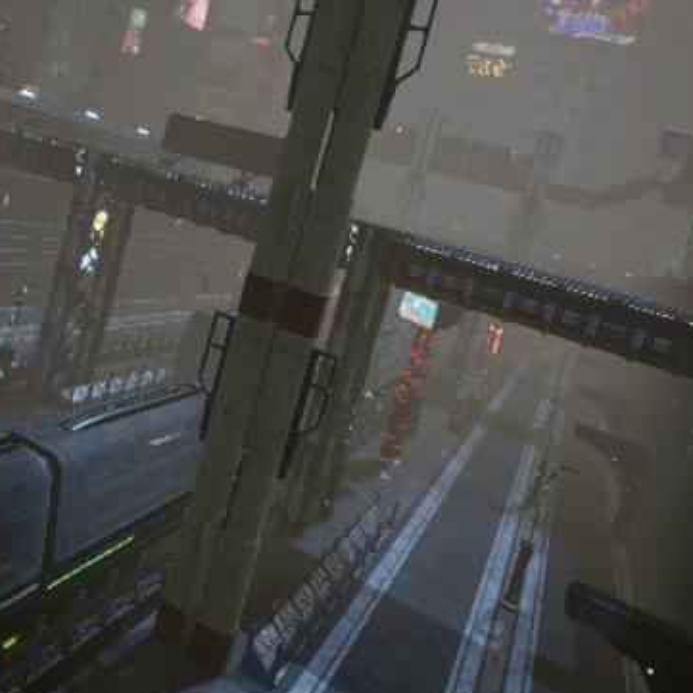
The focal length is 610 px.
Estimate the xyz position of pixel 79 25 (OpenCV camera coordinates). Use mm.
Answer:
(-24336, -29071, 50743)

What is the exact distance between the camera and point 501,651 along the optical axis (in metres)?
21.9

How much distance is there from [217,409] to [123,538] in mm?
5395

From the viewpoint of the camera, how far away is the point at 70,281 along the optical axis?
2740cm

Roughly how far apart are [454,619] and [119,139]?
39472 mm

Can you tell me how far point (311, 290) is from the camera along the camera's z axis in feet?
49.0

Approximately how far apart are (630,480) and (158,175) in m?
26.9

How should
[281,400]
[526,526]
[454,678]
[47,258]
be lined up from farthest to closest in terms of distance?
1. [47,258]
2. [526,526]
3. [454,678]
4. [281,400]

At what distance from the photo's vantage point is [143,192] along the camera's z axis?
83.7ft

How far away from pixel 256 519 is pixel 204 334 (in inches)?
760

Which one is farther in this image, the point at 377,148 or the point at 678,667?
the point at 377,148

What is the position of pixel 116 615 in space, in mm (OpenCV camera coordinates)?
(-6024, 6775, 17004)

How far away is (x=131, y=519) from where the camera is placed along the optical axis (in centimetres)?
1865

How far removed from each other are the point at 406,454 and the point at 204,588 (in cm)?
2009

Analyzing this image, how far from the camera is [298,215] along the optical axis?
49.9 feet

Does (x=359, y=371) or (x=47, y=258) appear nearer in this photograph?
(x=359, y=371)

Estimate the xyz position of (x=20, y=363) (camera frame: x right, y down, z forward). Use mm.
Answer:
(-17390, 764, 32395)

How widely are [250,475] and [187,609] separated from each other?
4.10m

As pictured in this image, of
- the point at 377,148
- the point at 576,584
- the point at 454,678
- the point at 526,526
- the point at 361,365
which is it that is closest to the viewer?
the point at 576,584

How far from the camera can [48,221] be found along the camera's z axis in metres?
41.3

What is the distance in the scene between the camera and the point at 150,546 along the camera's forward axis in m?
20.3

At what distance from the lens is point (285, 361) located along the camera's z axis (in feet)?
50.6
